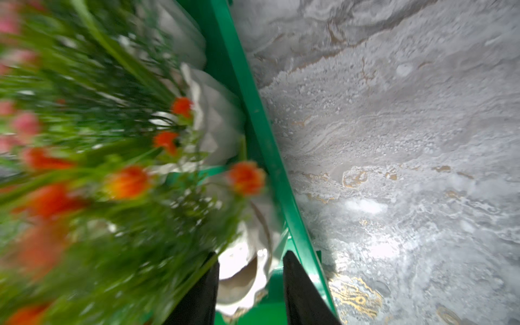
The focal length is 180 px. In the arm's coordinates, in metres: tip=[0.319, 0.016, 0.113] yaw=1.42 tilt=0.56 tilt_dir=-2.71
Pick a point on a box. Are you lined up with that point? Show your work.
Box: at (253, 112)
Where the gripper would land: (265, 245)
Gap right in the image ≈ -0.014 m
Gap up in the image ≈ 0.083 m
Image right, in the arm's axes = (cos(yaw), sin(yaw)) = (cos(1.42), sin(1.42)) = (0.150, 0.989)
Image up, in the arm's axes = (-sin(yaw), cos(yaw)) = (-0.989, 0.150)
Move = gap right × image right + gap up × image up = -0.014 × (0.150, 0.989) + 0.083 × (-0.989, 0.150) = (-0.084, -0.001) m
Goal = tip + move = (0.319, 0.016) + (-0.084, -0.001) = (0.235, 0.015) m
Length of the move = √((-0.084)² + (-0.001)²) = 0.084 m
Lined up (within 0.02 m)? 0.084 ≥ 0.02, so no
